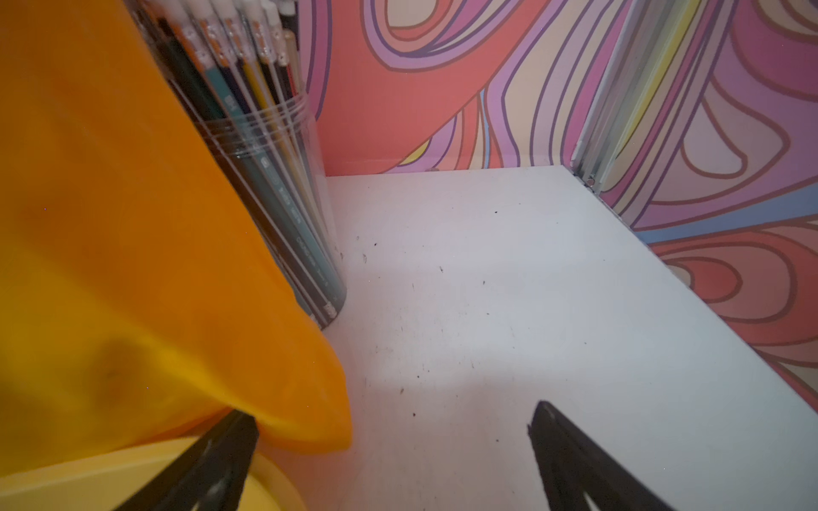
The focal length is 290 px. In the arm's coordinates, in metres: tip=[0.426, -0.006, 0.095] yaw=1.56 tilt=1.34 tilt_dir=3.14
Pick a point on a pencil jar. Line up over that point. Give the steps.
Pencil jar: pixel (274, 185)
Spot straight below the gripper: (396, 493)
Gap right in the picture ~ -0.065 m
Gap up in the picture ~ 0.096 m
Picture right, in the arm's axes = (cos(yaw), sin(yaw)) = (cos(1.56), sin(1.56)) = (0.011, 1.000)
Picture up, in the arm's axes = (-sin(yaw), cos(yaw)) = (-1.000, 0.011)
Move = gap right * picture right + gap up * picture up = -0.065 * (0.011, 1.000) + 0.096 * (-1.000, 0.011) = (-0.097, -0.064) m
New position = tip + move = (0.426, -0.006) + (-0.097, -0.064) = (0.329, -0.070) m
Length of the move = sqrt((-0.097)**2 + (-0.064)**2) = 0.116 m
Lined up to begin with (within 0.02 m)? 0.116 >= 0.02, so no
